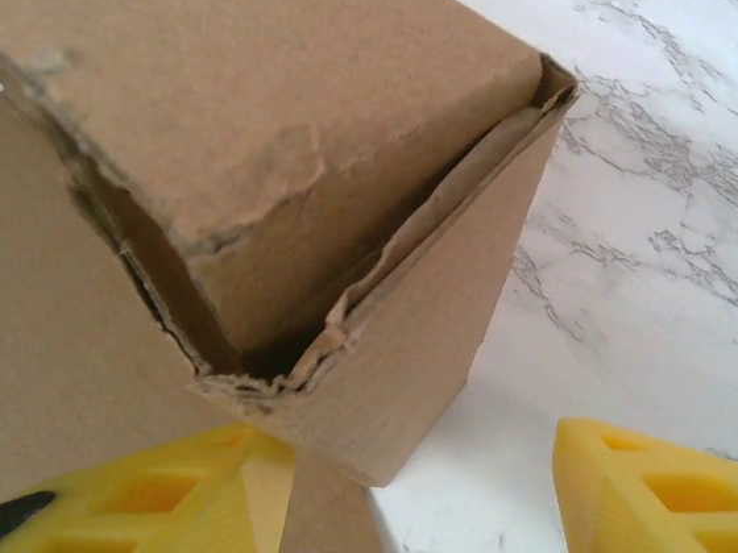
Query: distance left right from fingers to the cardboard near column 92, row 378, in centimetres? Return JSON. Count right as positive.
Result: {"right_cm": -12.8}
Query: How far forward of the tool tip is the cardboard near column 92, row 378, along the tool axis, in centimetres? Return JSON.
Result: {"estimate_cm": 8.7}
